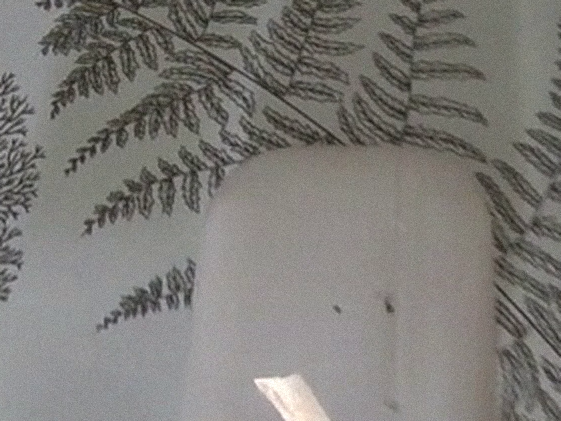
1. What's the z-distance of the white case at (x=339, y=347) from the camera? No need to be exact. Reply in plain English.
It's about 11 centimetres away.
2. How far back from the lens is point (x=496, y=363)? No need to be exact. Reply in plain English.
That's 11 centimetres.
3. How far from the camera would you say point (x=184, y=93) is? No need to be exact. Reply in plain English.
About 15 centimetres from the camera.
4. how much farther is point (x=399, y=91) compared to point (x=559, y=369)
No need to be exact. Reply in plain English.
Looks like 3 centimetres.
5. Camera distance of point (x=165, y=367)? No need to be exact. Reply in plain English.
I'd estimate 13 centimetres.
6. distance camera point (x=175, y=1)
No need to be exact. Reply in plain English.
It's about 16 centimetres away.
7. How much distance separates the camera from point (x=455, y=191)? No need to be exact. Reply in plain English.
Roughly 13 centimetres from the viewpoint.
